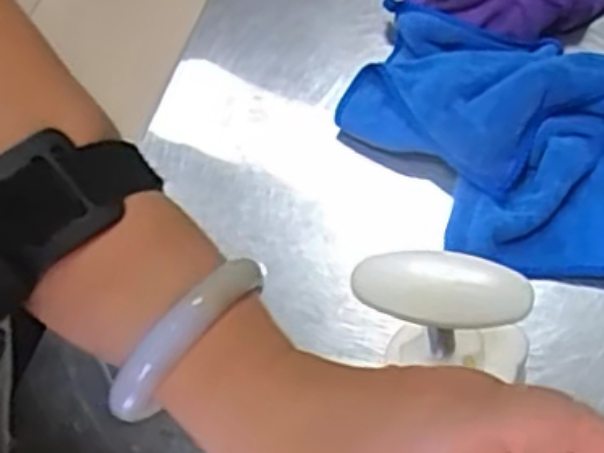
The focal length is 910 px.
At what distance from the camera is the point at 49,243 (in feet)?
0.972

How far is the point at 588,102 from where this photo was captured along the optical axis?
483mm

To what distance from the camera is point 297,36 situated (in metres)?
0.574

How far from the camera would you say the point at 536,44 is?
20.28 inches

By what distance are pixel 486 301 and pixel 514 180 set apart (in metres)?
0.187

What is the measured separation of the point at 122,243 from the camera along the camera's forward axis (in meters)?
0.306

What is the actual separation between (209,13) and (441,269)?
31.4cm

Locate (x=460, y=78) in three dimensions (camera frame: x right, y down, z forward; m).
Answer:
(0.090, -0.084, 0.507)

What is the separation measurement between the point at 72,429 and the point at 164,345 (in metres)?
0.205

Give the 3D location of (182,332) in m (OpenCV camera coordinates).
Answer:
(-0.037, 0.034, 0.299)

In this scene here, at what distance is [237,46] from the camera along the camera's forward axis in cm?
58.0

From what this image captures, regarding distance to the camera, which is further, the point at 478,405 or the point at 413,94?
the point at 413,94

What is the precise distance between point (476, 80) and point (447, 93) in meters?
0.018

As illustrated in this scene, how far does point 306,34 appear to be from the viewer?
0.572 m

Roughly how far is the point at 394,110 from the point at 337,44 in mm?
71

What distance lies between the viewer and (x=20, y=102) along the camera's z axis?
12.12 inches

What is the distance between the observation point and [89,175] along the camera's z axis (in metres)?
0.304

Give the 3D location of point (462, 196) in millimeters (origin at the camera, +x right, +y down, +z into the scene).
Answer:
(91, -17, 507)

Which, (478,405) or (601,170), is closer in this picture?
(478,405)
